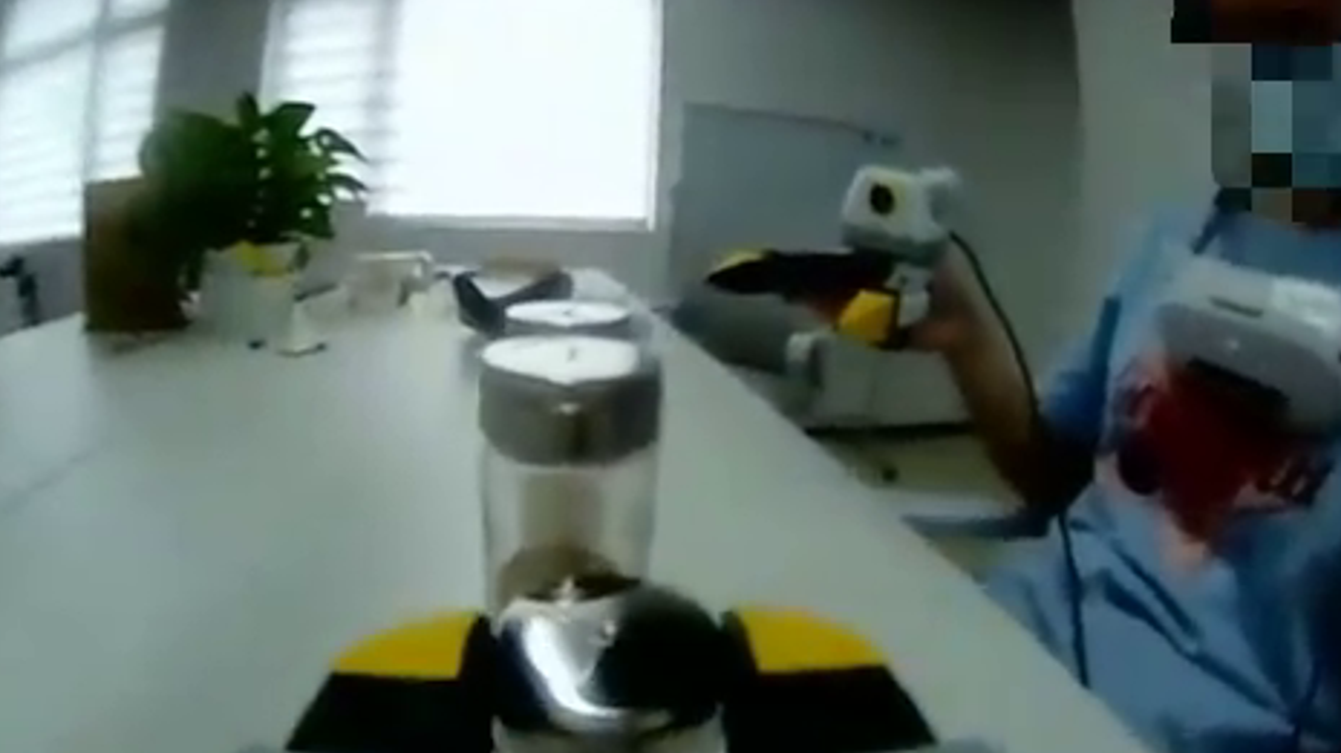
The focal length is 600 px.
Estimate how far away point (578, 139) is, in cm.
236.0
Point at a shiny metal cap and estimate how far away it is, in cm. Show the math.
Position in the image: (578, 399)
Edge pixels: (480, 399), (661, 399)
Size in the image = 661 − 480 = 181 px
Physical size ≈ 5.1 cm
Distance = focal length × physical size ÷ size in the image = 600 × 5.1 ÷ 181 = 16.9 cm
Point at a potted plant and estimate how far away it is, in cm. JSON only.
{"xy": [243, 186], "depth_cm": 74.1}
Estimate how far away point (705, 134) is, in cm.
206.0
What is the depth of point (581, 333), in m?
0.236
